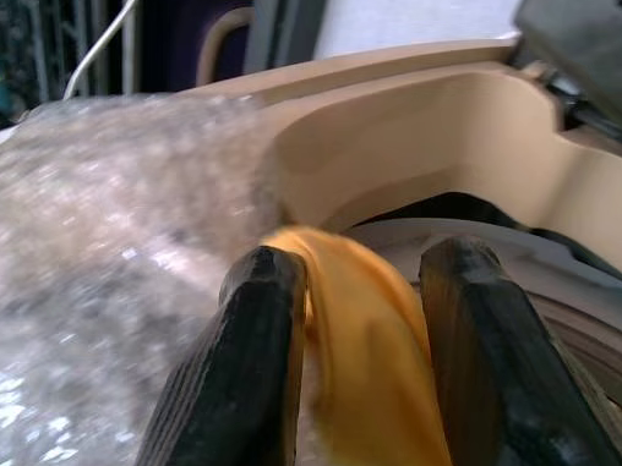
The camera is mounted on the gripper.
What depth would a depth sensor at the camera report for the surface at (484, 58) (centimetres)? approx. 33.9cm
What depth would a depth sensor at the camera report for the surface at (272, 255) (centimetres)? approx. 8.9cm
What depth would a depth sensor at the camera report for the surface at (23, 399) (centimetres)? approx. 10.2cm
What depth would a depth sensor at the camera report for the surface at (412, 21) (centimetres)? approx. 60.7cm
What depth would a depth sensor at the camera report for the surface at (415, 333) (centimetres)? approx. 9.4cm
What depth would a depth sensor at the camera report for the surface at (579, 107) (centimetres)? approx. 31.7cm
